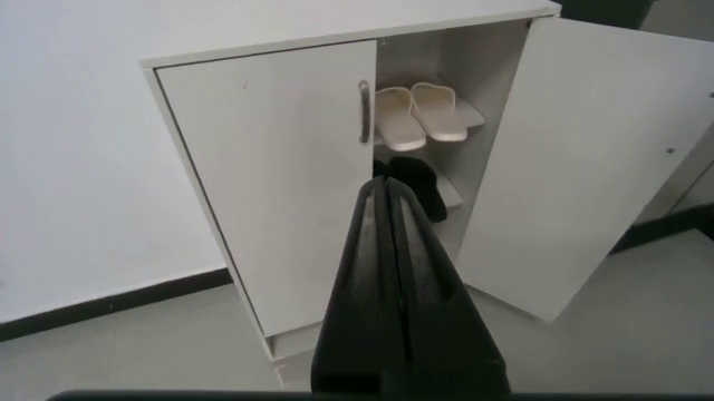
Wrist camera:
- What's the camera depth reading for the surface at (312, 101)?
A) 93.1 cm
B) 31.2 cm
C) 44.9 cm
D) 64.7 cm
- C) 44.9 cm
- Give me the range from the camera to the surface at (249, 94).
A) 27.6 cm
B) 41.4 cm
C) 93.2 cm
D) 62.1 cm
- B) 41.4 cm
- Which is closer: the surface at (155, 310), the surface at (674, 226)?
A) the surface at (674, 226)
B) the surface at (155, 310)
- B) the surface at (155, 310)
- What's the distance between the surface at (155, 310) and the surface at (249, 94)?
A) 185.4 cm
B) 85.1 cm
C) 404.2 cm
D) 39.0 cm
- B) 85.1 cm
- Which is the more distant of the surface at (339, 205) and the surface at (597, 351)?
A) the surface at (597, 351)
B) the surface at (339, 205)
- A) the surface at (597, 351)
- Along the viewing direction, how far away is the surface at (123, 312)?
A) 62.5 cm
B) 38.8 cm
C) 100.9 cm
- C) 100.9 cm
